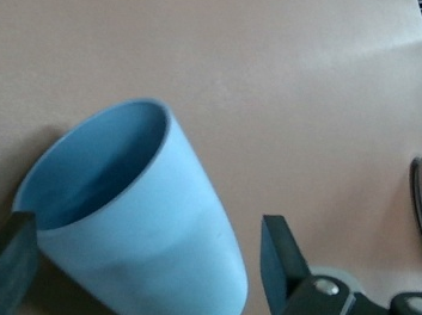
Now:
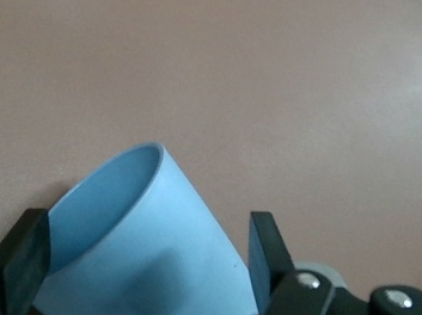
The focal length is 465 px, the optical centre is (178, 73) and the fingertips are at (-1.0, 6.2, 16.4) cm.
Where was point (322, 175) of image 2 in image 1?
[281, 123]
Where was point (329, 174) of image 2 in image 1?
[287, 123]
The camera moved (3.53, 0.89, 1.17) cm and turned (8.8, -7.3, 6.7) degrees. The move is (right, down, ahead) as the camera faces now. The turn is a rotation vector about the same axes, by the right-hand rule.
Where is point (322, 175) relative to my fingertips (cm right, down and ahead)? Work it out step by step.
Same point in image 1: (281, 123)
Lens distortion: small
Corrected for the turn = (281, 123) rotated by (-8.8, 7.3, -6.7) degrees = (359, 183)
Parallax in x = 359 - 322 = 37 px
Pixels from centre = 359 - 178 = 181 px
Depth = (focal length * move right - pixels from centre * move ahead) / parallax = (465 * 3.53 - 181 * 1.17) / 37 = (1641.45 - 211.77) / 37 = 1429.68 / 37 = 38.6 cm
Right of the camera = (x - centre x) * depth / focal length = (322 - 178) * 38.6 / 465 = 12.0 cm
Down from the camera = (y - centre y) * depth / focal length = (175 - 73) * 38.6 / 465 = 8.5 cm
Offset = (right, down, depth) - fingertips = (12.0, 8.5, 38.6) - (-1.0, 6.2, 16.4) = (13.0, 2.3, 22.2) cm
Would the fingertips close on that exact spot? no
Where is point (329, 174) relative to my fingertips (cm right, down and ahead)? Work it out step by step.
Same point in image 1: (287, 123)
Lens distortion: small
Corrected for the turn = (287, 123) rotated by (-8.8, 7.3, -6.7) degrees = (366, 183)
Parallax in x = 366 - 329 = 37 px
Pixels from centre = 366 - 178 = 188 px
Depth = (focal length * move right - pixels from centre * move ahead) / parallax = (465 * 3.53 - 188 * 1.17) / 37 = (1641.45 - 219.96) / 37 = 1421.49 / 37 = 38.4 cm
Right of the camera ~ 12.5 cm
Down from the camera ~ 8.5 cm
Offset = (right, down, depth) - fingertips = (12.5, 8.5, 38.4) - (-1.0, 6.2, 16.4) = (13.5, 2.3, 22.0) cm
Would the fingertips close on that exact spot? no
